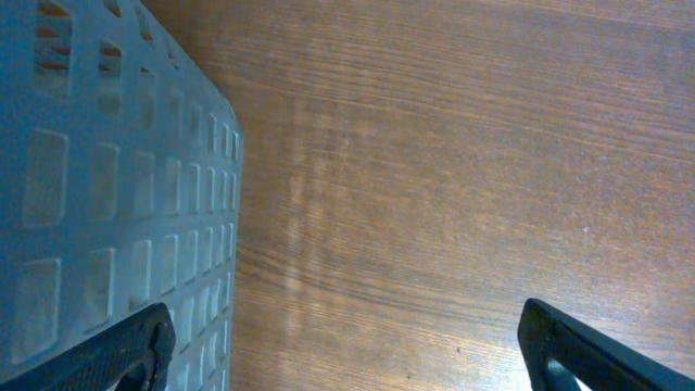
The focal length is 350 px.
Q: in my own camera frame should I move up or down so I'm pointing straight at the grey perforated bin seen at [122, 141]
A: up
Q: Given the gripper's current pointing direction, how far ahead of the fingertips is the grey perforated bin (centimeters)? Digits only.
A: 5.3
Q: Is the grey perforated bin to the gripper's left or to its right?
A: left
